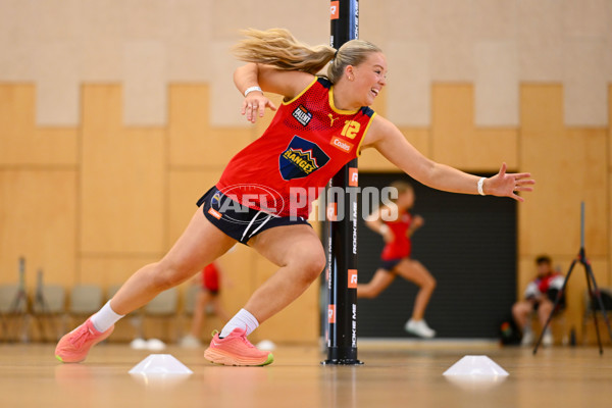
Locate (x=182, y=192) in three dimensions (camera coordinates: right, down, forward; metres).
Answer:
(-1.76, -0.17, 23.02)

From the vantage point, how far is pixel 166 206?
2306 cm

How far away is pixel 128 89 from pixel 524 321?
6.53 meters

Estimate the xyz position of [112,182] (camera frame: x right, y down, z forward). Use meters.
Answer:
(-2.76, -0.31, 23.19)

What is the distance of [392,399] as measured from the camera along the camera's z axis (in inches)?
178

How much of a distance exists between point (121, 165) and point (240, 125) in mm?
1789

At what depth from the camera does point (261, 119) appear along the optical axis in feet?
75.3

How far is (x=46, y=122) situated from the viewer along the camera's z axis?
23297 mm

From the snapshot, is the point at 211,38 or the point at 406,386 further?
the point at 211,38

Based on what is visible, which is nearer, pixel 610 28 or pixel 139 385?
pixel 139 385

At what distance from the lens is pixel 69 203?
76.1 feet

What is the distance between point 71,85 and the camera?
23.3 meters

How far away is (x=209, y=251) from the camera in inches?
300

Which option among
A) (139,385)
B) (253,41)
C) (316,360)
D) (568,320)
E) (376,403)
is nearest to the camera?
(376,403)

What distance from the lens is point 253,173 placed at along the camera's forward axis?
768cm

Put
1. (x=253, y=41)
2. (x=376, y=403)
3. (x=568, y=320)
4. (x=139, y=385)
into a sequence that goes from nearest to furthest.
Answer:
(x=376, y=403), (x=139, y=385), (x=253, y=41), (x=568, y=320)

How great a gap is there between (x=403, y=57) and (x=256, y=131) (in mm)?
2328

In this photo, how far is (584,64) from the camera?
75.8 feet

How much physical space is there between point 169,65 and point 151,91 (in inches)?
17.7

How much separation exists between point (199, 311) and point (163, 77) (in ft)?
11.9

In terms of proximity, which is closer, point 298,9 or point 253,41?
point 253,41

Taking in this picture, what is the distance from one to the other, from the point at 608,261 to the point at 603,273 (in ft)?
0.61

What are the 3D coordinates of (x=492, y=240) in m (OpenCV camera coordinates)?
(2.64, 0.51, 23.02)
